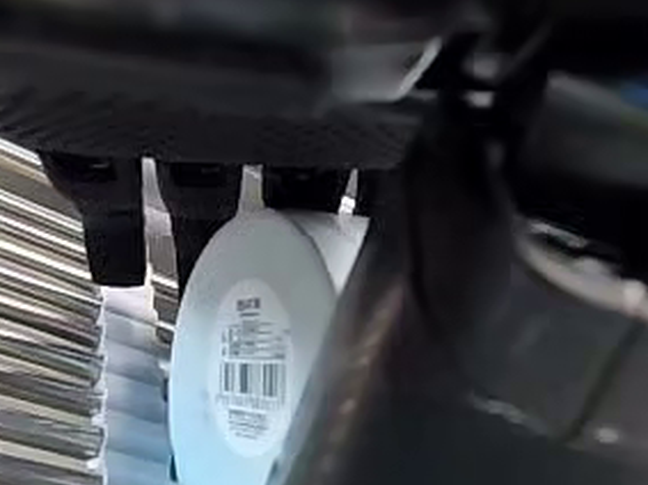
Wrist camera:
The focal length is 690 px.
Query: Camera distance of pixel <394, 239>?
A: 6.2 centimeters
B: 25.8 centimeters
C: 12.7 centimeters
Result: A
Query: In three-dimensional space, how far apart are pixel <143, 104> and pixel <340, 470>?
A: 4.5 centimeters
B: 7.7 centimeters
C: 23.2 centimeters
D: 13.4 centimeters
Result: A
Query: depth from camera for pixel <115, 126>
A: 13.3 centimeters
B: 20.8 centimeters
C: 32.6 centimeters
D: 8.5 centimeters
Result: D
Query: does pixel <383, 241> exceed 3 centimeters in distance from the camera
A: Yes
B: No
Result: A
